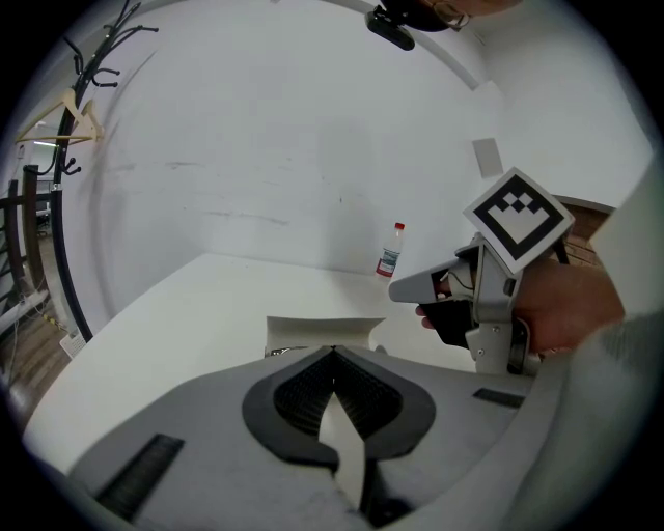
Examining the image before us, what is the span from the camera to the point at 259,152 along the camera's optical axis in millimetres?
413

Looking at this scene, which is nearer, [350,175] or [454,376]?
[454,376]

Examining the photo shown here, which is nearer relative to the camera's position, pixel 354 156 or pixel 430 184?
pixel 354 156

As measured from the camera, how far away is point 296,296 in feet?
1.183

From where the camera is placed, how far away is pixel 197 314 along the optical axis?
210 mm

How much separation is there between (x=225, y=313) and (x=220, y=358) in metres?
0.095

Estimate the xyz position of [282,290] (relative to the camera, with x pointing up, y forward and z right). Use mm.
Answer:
(-65, 368, -122)

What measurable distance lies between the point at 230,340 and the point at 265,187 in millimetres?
449

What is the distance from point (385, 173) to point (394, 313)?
50.6 cm

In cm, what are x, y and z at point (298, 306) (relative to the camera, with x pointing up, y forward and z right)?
(-9.1, 32.4, -7.4)

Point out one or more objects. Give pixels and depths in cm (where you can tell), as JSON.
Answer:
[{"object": "case", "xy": [317, 335]}, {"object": "bottle", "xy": [390, 251], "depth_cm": 52.2}]

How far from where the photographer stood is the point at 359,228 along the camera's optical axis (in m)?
0.577

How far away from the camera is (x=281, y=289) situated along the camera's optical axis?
0.369m

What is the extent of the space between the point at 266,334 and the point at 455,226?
97.4 cm

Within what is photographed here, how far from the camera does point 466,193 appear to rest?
0.676m

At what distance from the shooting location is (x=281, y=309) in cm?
30.0

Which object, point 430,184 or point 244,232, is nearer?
point 244,232

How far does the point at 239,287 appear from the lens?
0.326 meters
